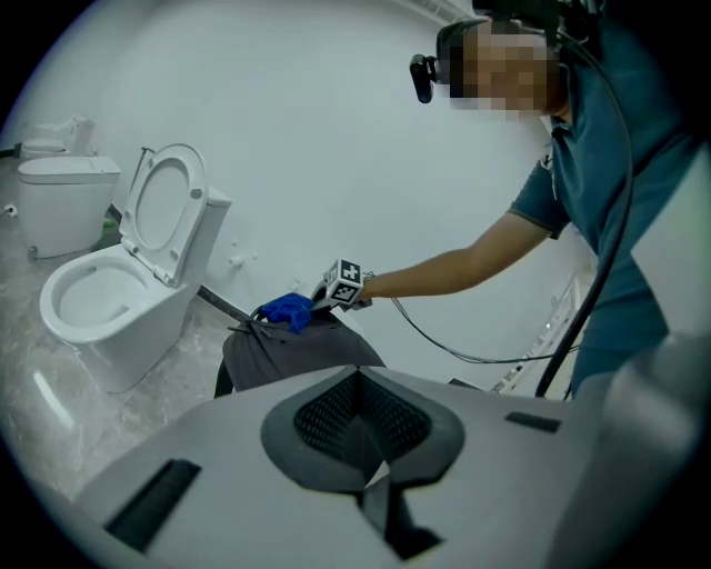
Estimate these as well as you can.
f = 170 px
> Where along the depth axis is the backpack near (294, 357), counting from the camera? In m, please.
0.276 m
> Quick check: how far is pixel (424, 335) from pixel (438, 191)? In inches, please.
35.9 in
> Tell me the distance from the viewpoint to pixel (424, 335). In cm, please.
108.5 cm
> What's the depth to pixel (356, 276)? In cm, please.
39.1 cm
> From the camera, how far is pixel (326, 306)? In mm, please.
441 mm
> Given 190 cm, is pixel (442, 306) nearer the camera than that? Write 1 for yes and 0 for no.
1
